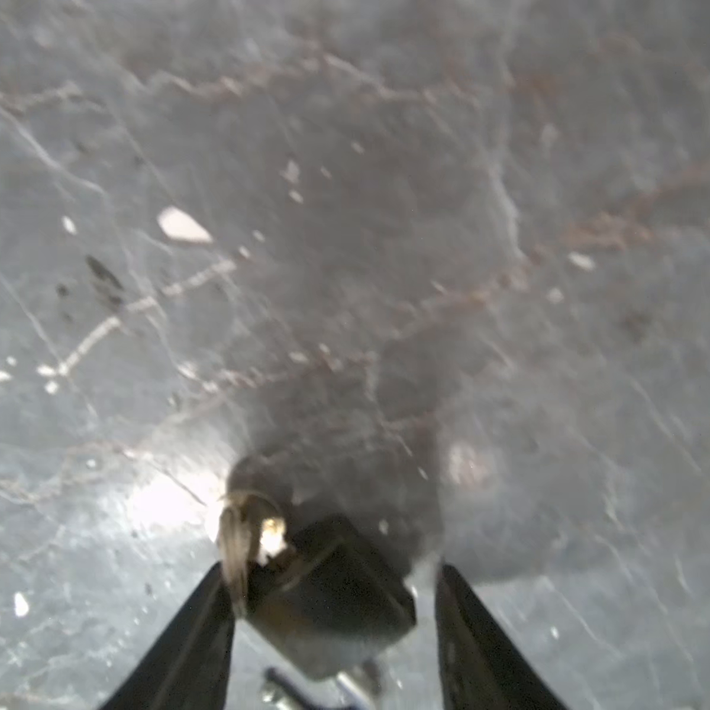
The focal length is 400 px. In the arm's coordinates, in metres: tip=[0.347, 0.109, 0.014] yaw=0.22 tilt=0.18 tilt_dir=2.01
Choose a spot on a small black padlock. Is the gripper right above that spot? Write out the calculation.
Small black padlock: at (331, 600)
Going straight down, the gripper lands at: (330, 582)
Offset right in the picture ≈ 0.000 m
Offset up in the picture ≈ 0.001 m
Picture right, in the arm's axes = (cos(yaw), sin(yaw)) = (cos(0.22), sin(0.22)) = (0.976, 0.218)
Picture up, in the arm's axes = (-sin(yaw), cos(yaw)) = (-0.218, 0.976)
Move = offset right × picture right + offset up × picture up = 0.000 × (0.976, 0.218) + 0.001 × (-0.218, 0.976) = (0.000, 0.001) m
Goal = tip + move = (0.347, 0.109) + (0.000, 0.001) = (0.347, 0.110) m
Length of the move = √(0.000² + 0.001²) = 0.001 m
Lined up (within 0.02 m)? 0.001 < 0.02, so yes
